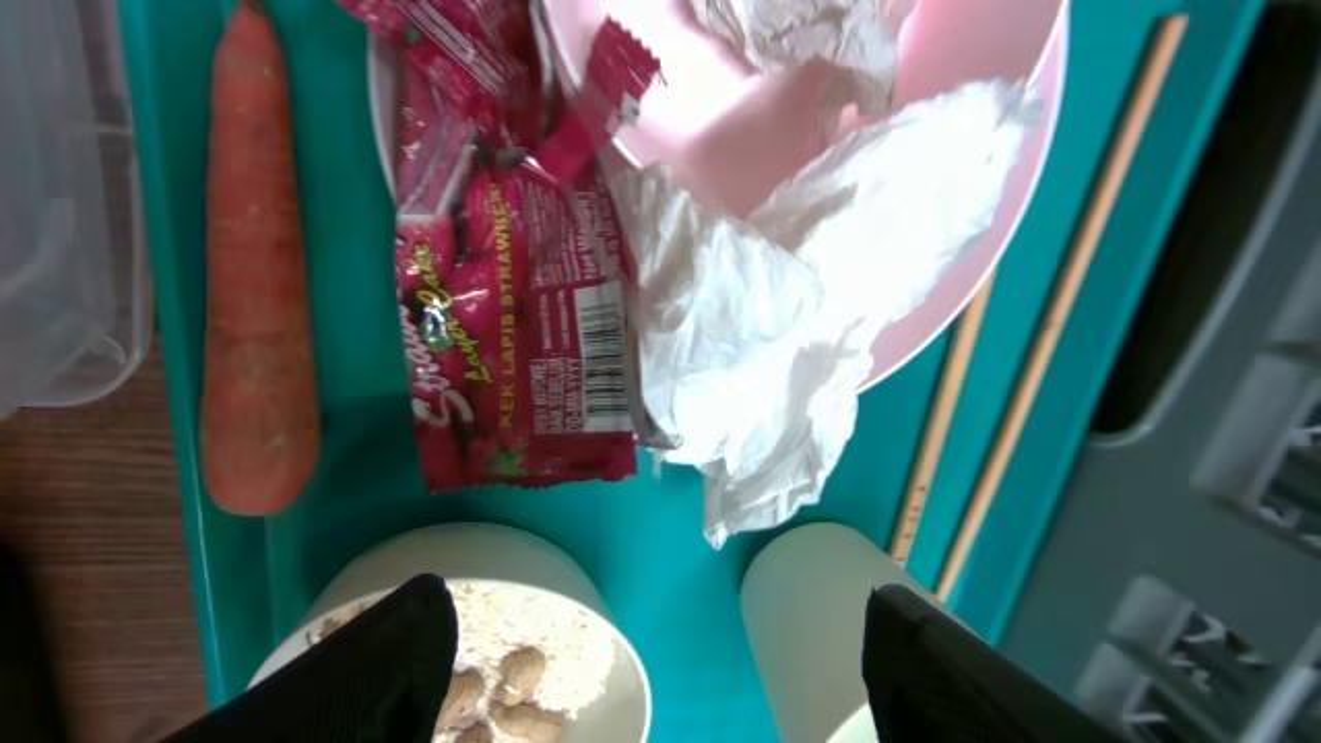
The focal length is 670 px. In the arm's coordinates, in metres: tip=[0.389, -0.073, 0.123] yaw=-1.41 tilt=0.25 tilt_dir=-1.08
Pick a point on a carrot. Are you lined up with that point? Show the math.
Carrot: at (259, 384)
Where the gripper would land: (591, 419)
Offset right in the picture: about -0.080 m
Offset up in the picture: about 0.001 m
Picture right, in the arm's axes = (cos(yaw), sin(yaw)) = (cos(-1.41), sin(-1.41)) = (0.160, -0.987)
Picture up, in the arm's axes = (-sin(yaw), cos(yaw)) = (0.987, 0.160)
Move = offset right * picture right + offset up * picture up = -0.080 * (0.160, -0.987) + 0.001 * (0.987, 0.160) = (-0.012, 0.079) m
New position = tip + move = (0.389, -0.073) + (-0.012, 0.079) = (0.377, 0.006) m
Length of the move = sqrt((-0.012)^2 + 0.079^2) = 0.080 m
Lined up (within 0.02 m)? 0.080 >= 0.02, so no
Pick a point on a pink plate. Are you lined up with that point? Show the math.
Pink plate: at (727, 124)
Where the gripper would land: (591, 419)
Offset right in the picture: about 0.048 m
Offset up in the picture: about 0.063 m
Picture right, in the arm's axes = (cos(yaw), sin(yaw)) = (cos(-1.41), sin(-1.41)) = (0.160, -0.987)
Picture up, in the arm's axes = (-sin(yaw), cos(yaw)) = (0.987, 0.160)
Move = offset right * picture right + offset up * picture up = 0.048 * (0.160, -0.987) + 0.063 * (0.987, 0.160) = (0.070, -0.037) m
New position = tip + move = (0.389, -0.073) + (0.070, -0.037) = (0.459, -0.110) m
Length of the move = sqrt(0.070^2 + (-0.037)^2) = 0.079 m
Lined up (within 0.02 m)? 0.079 >= 0.02, so no
